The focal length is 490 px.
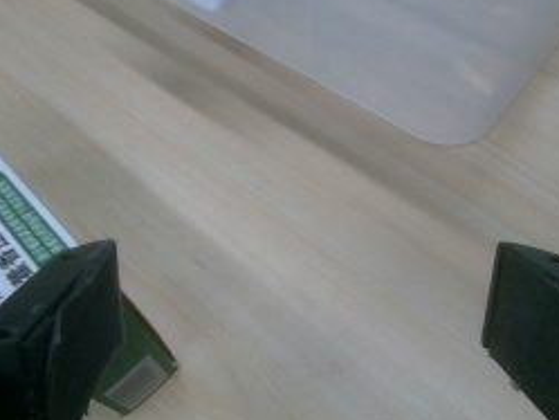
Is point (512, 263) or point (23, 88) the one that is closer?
point (512, 263)

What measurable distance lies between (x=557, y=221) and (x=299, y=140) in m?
0.126

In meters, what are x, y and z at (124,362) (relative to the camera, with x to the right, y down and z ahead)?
(-0.049, 0.048, 0.150)

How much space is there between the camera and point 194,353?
0.192 meters

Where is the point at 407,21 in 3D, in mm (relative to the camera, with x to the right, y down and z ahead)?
(54, -80, 215)

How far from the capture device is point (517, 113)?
26.3 cm

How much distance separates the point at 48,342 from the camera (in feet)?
0.216

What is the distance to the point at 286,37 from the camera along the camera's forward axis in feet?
0.889

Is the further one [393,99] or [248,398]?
[393,99]

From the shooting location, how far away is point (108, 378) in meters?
0.149

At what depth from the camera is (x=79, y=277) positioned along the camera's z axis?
0.263 ft

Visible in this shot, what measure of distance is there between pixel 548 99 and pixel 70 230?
25.4 cm

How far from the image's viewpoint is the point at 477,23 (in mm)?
198

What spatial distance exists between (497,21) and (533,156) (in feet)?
0.273

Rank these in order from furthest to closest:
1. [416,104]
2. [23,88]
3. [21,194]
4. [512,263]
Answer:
[23,88] > [416,104] > [21,194] > [512,263]

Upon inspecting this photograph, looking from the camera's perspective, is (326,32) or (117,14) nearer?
(326,32)

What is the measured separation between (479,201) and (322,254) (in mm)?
80

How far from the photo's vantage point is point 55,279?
7.8cm

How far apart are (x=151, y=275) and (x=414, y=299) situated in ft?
0.370

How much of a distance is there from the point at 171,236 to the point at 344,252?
0.078 metres

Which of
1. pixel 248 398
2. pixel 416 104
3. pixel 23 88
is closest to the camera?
pixel 248 398

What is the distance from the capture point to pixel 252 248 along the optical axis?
21.9 centimetres

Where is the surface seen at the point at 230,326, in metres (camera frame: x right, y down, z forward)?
(-0.020, 0.048, 0.198)
